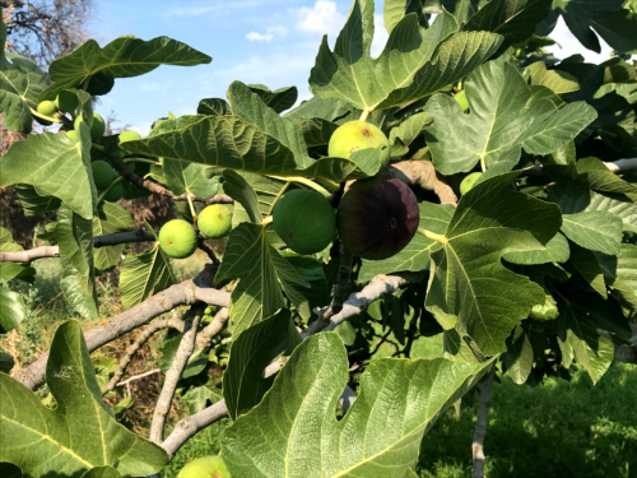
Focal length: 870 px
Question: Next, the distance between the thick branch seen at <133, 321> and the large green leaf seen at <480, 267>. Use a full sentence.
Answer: A straight line from the thick branch seen at <133, 321> to the large green leaf seen at <480, 267> would be 27.2cm long.

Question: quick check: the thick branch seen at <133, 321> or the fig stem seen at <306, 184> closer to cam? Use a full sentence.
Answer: Between the fig stem seen at <306, 184> and the thick branch seen at <133, 321>, the nearer to the camera turns out to be the fig stem.

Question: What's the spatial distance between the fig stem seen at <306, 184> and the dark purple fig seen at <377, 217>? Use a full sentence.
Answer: The Euclidean distance from the fig stem seen at <306, 184> to the dark purple fig seen at <377, 217> measures 5.1cm.

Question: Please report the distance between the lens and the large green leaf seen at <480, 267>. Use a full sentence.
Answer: From where the picture was taken, the large green leaf seen at <480, 267> is about 62.2cm away.

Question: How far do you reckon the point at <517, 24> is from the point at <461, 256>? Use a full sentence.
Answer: Between the point at <517, 24> and the point at <461, 256>, the distance is 28.8cm.

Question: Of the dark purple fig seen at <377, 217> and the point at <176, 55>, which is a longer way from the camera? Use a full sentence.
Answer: Looking at the dark purple fig seen at <377, 217> and the point at <176, 55>, the one further back is the point at <176, 55>.

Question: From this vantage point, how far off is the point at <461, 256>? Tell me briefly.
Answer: From the lens, the point at <461, 256> is about 63.1cm away.

